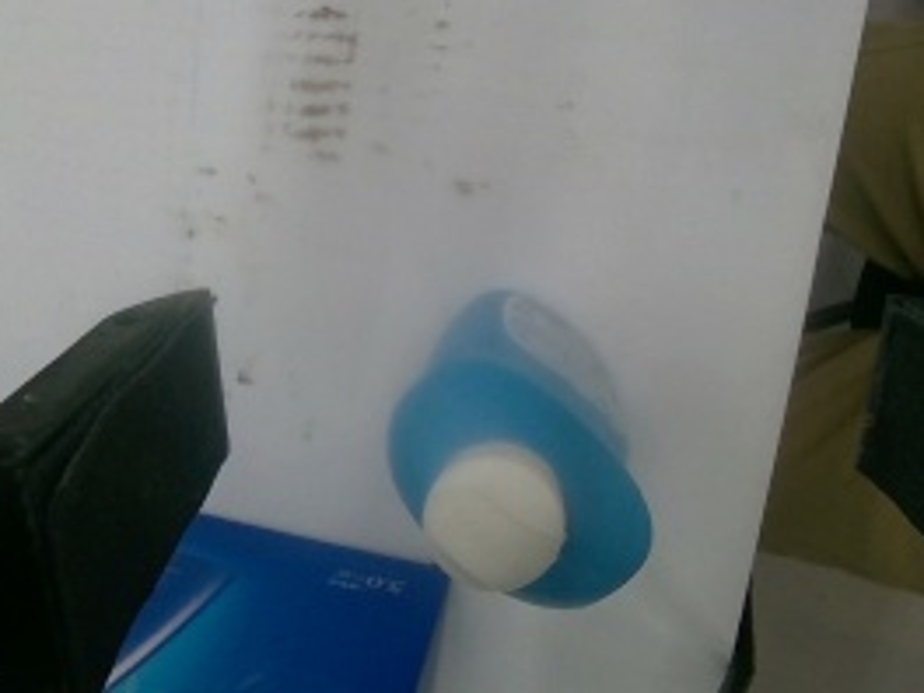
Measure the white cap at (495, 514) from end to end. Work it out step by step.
Physical size ≈ 3.2 cm
Opposite edges: (495, 446), (495, 589)
Size in the image = 589 - 446 = 143 px
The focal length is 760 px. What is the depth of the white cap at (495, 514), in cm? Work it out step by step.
Depth = focal length · physical size / size in the image = 760 · 3.2 / 143 = 17.0 cm
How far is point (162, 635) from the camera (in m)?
0.29
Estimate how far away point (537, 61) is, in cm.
34.8
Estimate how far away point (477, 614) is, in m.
0.38
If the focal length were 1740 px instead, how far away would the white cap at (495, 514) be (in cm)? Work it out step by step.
Depth = focal length · physical size / size in the image = 1740 · 3.2 / 143 = 38.9 cm
